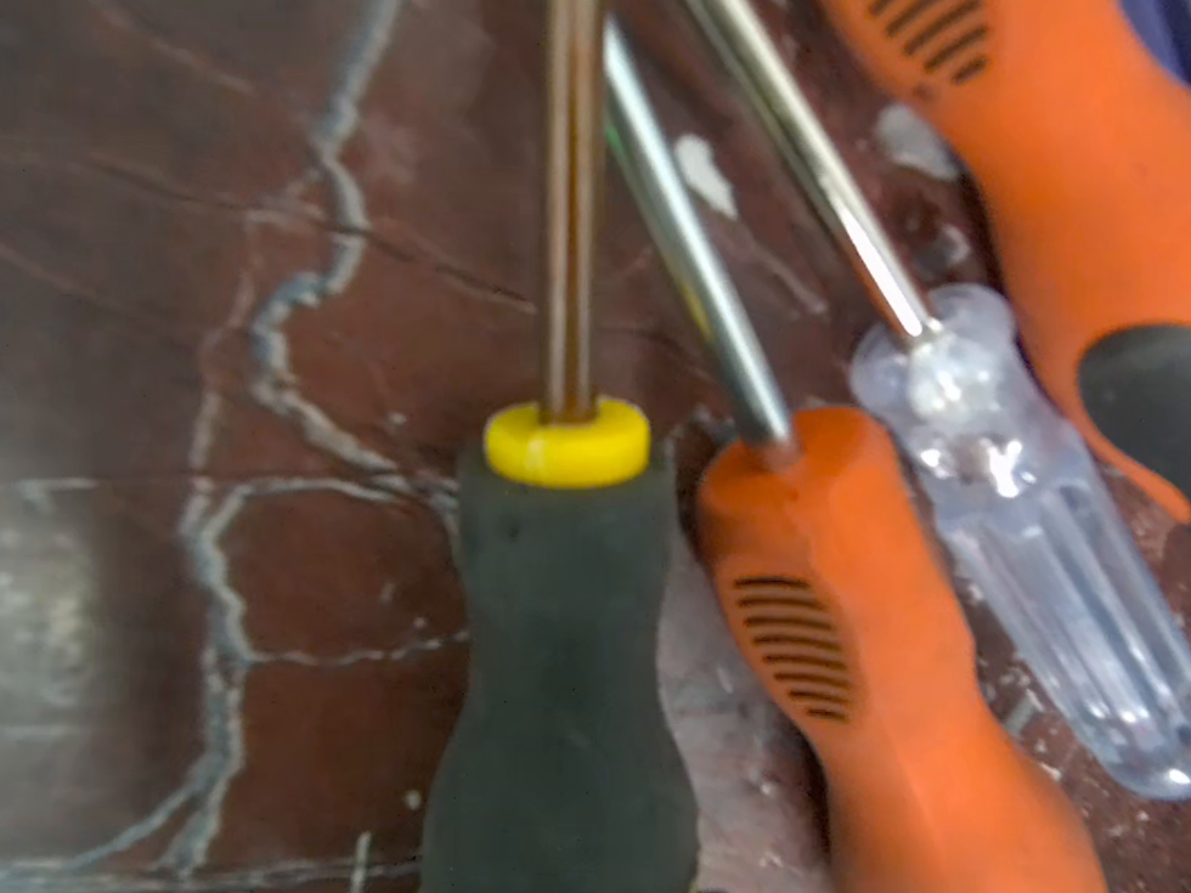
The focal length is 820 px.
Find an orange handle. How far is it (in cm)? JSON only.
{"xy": [966, 869], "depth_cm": 8.3}
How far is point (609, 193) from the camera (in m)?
0.076
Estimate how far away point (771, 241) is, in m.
0.083
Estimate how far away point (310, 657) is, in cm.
8.3
